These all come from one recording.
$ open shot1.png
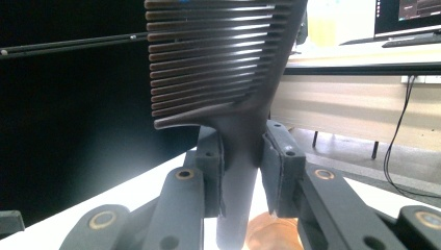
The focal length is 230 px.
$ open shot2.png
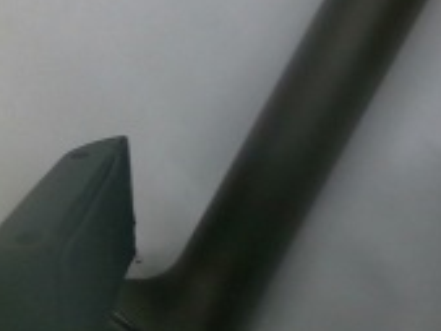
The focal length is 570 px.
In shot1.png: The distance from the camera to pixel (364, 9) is 7.1 feet.
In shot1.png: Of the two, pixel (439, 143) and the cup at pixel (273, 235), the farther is pixel (439, 143).
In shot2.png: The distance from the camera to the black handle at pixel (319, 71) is 0.4 feet.
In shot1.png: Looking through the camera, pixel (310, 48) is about 5.8 feet away.
